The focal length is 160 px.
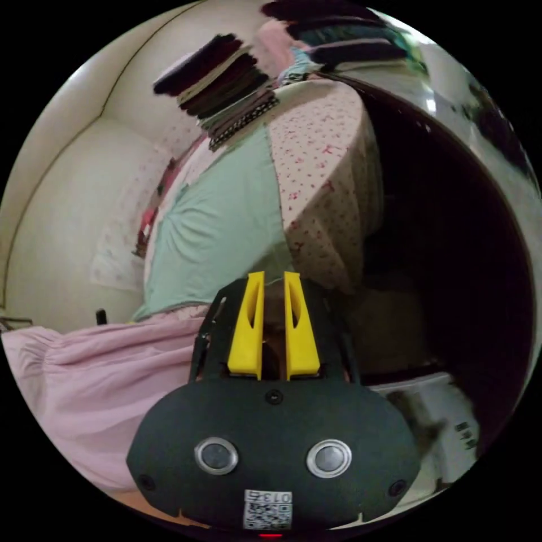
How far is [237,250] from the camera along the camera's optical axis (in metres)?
0.269

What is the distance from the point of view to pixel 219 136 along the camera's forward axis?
52.1 centimetres

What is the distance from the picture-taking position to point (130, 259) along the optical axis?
1.649m

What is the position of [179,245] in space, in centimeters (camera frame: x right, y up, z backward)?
(-28.4, 9.4, -45.1)

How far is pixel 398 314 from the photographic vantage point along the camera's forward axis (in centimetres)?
73.1

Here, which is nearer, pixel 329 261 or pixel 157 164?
pixel 329 261

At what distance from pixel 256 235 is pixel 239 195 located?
13.5 cm

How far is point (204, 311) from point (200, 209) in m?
0.304

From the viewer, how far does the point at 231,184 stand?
0.355 metres

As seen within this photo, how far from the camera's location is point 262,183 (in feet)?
0.914

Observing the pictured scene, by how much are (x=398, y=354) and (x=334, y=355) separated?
3.363 ft

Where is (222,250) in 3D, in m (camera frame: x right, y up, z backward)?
(-0.091, 0.049, -0.297)

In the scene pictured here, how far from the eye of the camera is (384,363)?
70.0 cm

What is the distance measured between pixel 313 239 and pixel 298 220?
0.050 m

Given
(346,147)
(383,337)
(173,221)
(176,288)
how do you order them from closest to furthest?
1. (346,147)
2. (176,288)
3. (173,221)
4. (383,337)

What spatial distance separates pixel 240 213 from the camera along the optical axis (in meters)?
0.293

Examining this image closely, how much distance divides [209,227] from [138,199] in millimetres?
2657

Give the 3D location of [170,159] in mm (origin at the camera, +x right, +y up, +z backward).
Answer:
(-1948, 2266, -2251)

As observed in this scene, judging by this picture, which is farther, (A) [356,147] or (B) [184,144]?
(B) [184,144]

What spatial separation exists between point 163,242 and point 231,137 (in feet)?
1.808

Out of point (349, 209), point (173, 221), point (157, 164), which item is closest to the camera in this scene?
point (349, 209)

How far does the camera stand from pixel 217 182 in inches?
16.21
